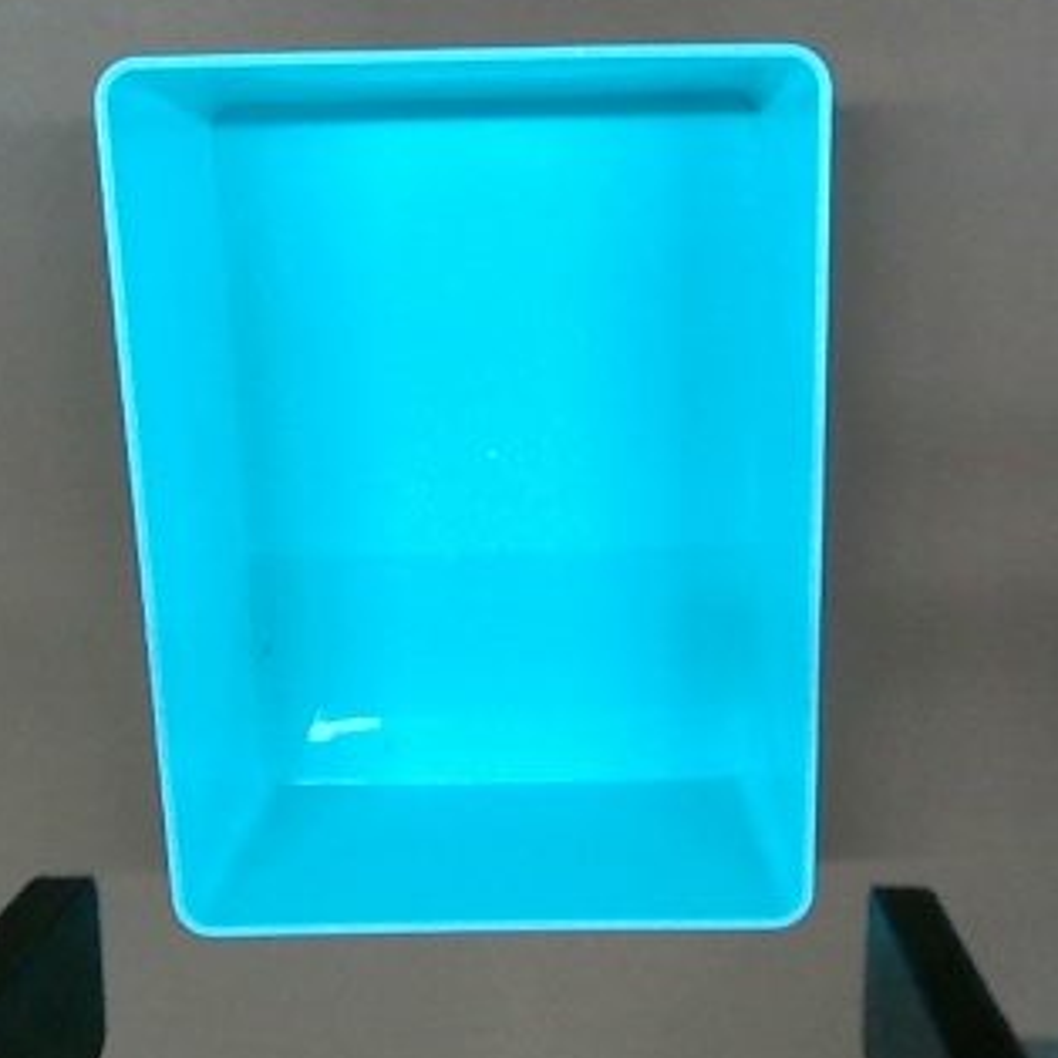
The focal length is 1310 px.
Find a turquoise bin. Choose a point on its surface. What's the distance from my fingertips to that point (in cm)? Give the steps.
Where the fingertips would meet: at (495, 914), depth ≈ 16.4 cm
Turquoise bin: at (473, 318), depth ≈ 52.8 cm
Forward = object depth − fingertip depth = 52.8 − 16.4 = 36.4 cm
Right of the fingertips ≈ -3.3 cm
Down from the fingertips ≈ -10.9 cm
Distance = √(forward² + right² + down²) = √(36.4² + (-3.3)² + (-10.9)²) = 38.1 cm
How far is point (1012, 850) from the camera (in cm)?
57.6
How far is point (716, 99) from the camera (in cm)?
49.1
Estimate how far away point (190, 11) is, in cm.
50.6
